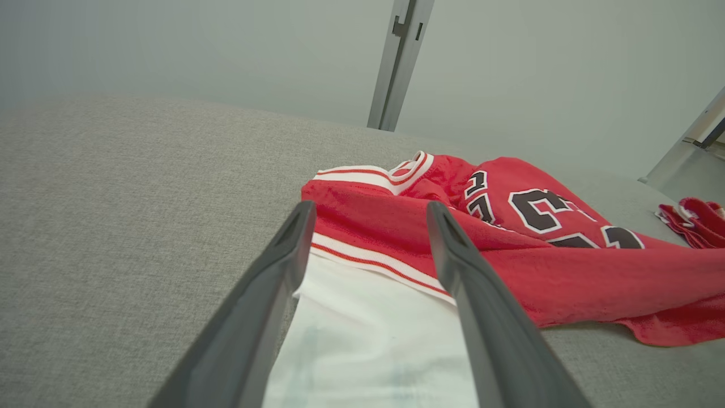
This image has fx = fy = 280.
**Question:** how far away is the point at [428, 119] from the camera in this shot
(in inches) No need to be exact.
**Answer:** 29 in

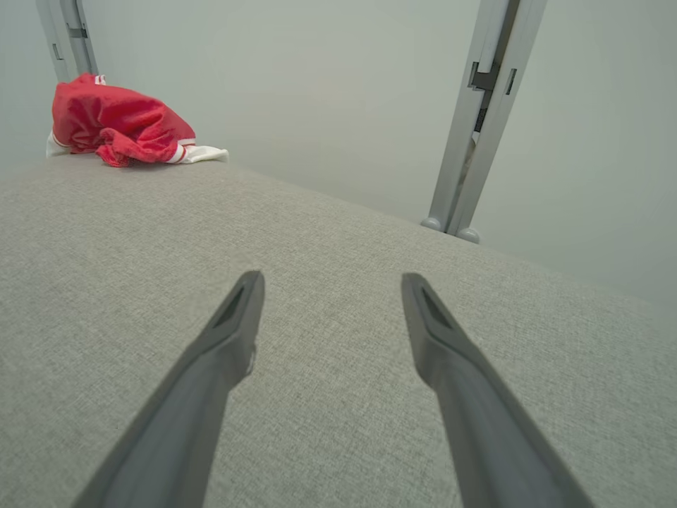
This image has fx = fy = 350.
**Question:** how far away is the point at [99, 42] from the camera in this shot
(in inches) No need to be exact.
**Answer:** 34 in

